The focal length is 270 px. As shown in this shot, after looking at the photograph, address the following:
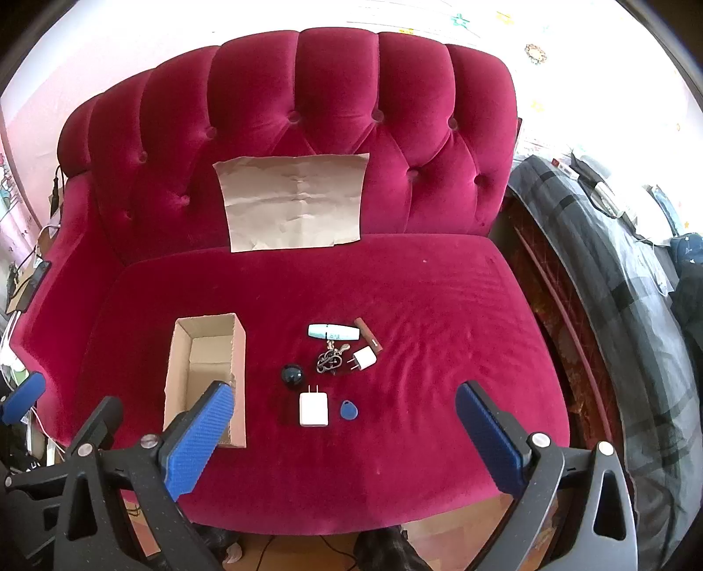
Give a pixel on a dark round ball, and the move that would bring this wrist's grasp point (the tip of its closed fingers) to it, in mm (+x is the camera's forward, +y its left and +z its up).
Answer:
(291, 375), offset (279, 87, -74)

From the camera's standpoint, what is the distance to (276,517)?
0.32m

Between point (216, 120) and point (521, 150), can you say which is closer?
point (216, 120)

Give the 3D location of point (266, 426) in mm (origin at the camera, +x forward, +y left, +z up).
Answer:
(391, 129, -195)

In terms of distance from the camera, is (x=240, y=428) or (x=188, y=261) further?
(x=188, y=261)

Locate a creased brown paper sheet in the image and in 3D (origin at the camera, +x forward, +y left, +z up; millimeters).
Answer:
[294, 202], at (561, 116, 225)

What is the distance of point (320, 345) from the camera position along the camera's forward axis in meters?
0.47

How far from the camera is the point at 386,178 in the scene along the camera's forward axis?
0.56m

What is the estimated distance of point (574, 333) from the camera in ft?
1.81

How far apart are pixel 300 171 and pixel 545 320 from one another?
2.693 feet

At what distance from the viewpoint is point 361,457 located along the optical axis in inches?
14.65

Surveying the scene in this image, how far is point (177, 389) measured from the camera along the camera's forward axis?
370 mm

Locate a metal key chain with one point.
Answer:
(330, 360)

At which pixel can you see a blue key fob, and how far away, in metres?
(349, 410), 0.409 metres

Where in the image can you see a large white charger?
(313, 408)

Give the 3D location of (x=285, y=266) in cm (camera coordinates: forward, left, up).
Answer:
(57.2, 13.3, 8.2)

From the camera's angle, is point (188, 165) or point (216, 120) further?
point (188, 165)

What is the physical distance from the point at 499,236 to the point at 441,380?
2.366 ft

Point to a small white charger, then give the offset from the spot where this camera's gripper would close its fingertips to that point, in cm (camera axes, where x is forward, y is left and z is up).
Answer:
(364, 358), offset (30.8, -2.7, -5.2)

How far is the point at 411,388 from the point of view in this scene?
437 mm

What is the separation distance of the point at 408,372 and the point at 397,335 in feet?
0.24

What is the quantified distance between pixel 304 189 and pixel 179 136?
0.33m

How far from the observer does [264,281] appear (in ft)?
1.80
